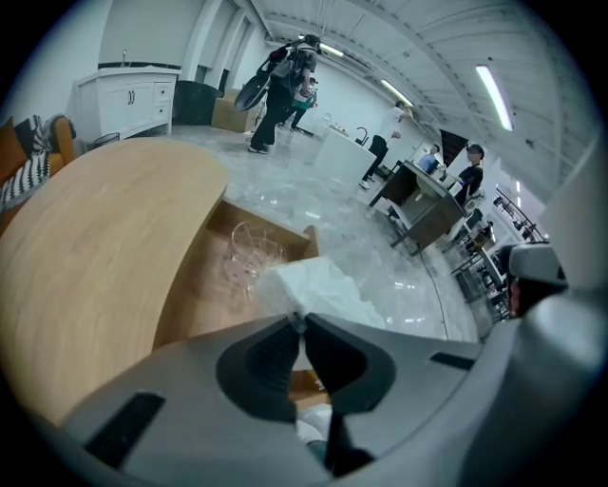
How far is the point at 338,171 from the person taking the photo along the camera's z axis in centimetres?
188.7

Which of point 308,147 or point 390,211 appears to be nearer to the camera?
point 390,211

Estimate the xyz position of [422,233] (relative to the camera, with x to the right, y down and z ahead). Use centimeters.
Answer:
(120.5, -10.2, 120.2)

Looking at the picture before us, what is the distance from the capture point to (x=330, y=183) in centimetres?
174.9

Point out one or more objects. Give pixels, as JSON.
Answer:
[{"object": "glass", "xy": [249, 255]}]

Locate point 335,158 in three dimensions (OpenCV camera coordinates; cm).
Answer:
(44.7, -115.5, 175.2)

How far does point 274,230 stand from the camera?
13.24 inches

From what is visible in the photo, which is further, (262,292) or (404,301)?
(404,301)

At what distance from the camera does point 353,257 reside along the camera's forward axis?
0.999 meters

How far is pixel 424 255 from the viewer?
1651 millimetres

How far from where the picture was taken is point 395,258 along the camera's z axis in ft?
4.149

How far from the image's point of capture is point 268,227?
1.075 feet

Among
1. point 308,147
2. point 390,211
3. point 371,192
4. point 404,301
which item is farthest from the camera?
point 308,147

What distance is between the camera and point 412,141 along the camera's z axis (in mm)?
3998

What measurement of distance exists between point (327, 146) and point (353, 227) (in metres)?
1.186

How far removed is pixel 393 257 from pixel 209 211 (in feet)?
4.911

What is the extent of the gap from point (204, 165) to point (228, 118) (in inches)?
95.55

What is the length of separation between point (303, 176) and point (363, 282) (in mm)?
1280
